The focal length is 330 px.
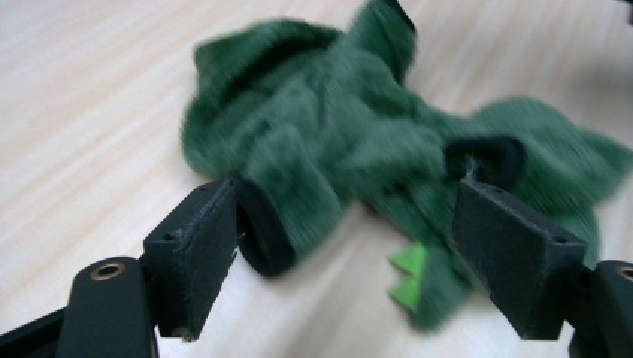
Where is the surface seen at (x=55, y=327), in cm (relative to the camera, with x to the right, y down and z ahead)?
(-4.9, 2.8, 6.0)

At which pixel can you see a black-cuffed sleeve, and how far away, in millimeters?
[288, 202], 148 millimeters

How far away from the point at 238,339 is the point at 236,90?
0.508 ft

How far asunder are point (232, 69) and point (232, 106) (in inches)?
1.37

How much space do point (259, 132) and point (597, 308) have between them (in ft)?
0.510

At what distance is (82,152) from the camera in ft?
0.681

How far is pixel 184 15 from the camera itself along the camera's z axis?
29.1 cm

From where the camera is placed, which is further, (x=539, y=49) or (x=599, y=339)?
(x=539, y=49)

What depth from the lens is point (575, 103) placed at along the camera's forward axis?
23.7 cm

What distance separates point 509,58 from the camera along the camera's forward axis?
0.866ft

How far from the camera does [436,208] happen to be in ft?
0.524

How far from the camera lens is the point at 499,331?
153 mm

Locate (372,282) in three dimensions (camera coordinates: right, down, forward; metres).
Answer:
(0.028, 0.053, 0.165)

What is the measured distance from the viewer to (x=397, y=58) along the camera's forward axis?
186 mm

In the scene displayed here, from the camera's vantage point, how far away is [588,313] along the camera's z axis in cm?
6.3

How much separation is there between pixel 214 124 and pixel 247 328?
11.6 centimetres

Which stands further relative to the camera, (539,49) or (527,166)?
(539,49)

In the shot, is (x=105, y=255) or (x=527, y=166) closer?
(x=527, y=166)
